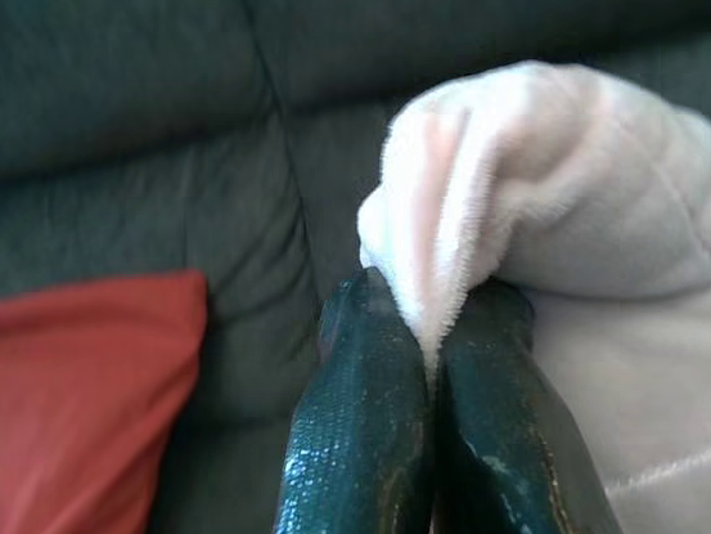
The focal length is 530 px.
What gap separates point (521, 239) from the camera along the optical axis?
0.078 metres

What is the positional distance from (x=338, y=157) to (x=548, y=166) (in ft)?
1.386

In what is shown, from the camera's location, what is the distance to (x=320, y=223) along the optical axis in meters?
0.515

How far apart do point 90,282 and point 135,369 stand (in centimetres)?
11.1

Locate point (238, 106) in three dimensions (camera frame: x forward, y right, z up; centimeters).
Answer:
(48.8, -11.0, 15.1)

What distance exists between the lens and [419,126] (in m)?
0.079

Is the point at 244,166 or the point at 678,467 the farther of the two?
the point at 244,166

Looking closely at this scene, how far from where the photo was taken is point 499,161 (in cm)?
7.4

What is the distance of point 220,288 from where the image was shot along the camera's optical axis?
1.787ft

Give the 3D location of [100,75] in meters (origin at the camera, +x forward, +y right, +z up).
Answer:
(0.470, -0.228, 0.172)

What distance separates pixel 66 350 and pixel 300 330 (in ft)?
0.756

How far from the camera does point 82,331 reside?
1.757 feet

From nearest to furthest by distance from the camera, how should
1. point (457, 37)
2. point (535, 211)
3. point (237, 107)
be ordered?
point (535, 211) → point (457, 37) → point (237, 107)

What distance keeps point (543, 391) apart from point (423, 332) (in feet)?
0.054

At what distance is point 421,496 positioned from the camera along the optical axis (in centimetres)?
5.5

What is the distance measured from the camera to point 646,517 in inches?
3.24

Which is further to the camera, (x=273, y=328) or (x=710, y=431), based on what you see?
(x=273, y=328)

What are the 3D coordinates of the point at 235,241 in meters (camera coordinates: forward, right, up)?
(0.530, -0.121, 0.027)

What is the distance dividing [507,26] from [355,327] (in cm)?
39.5

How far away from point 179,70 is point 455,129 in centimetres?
45.1

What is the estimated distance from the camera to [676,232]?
87mm

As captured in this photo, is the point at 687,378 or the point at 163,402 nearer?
the point at 687,378

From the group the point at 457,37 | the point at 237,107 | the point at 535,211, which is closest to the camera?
the point at 535,211
